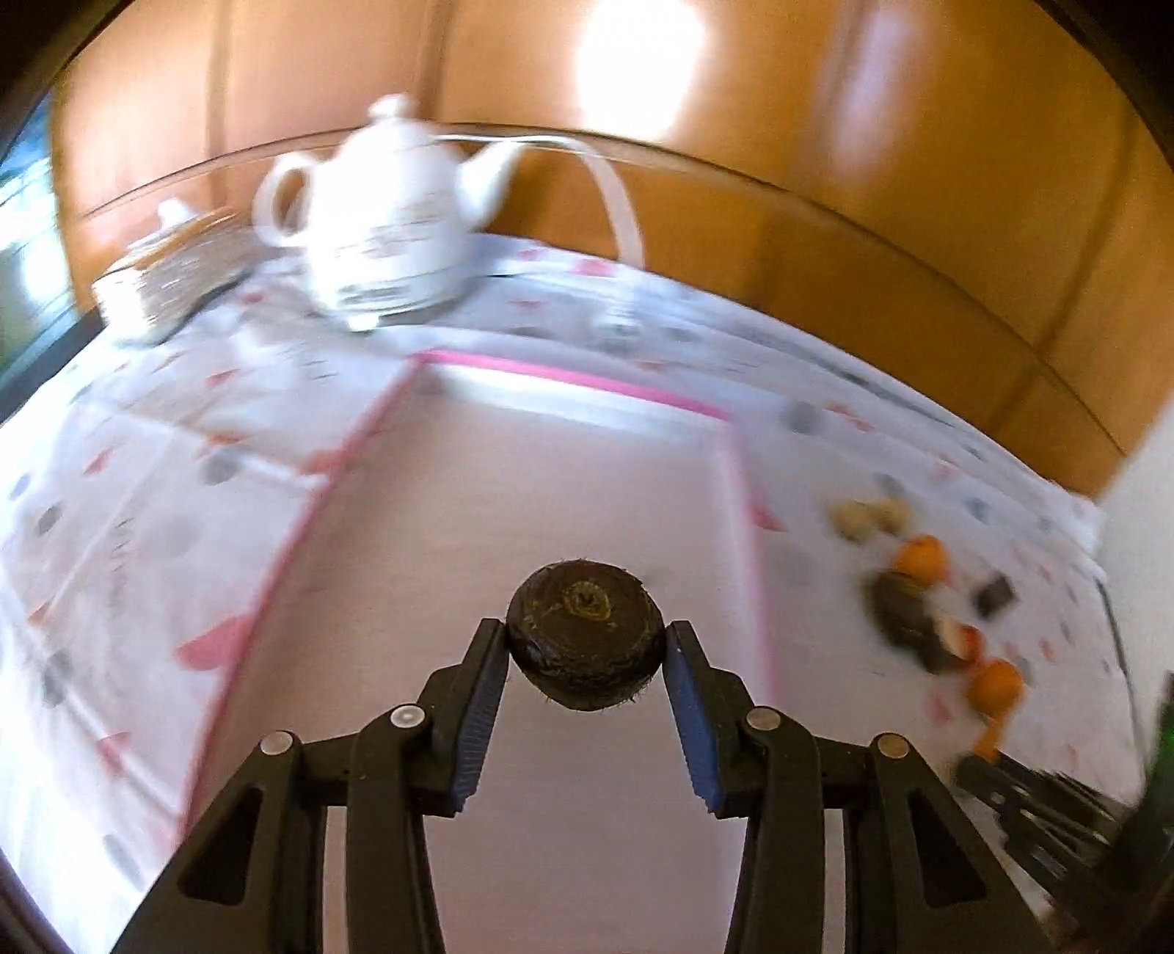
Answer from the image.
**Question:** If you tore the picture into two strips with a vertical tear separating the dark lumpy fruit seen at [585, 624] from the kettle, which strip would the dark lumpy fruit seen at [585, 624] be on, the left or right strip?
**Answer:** right

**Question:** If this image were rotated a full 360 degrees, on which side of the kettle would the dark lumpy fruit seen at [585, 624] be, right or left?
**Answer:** right

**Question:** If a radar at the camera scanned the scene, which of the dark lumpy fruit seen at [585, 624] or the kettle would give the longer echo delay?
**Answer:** the kettle

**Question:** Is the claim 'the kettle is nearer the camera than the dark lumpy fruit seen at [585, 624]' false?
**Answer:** yes

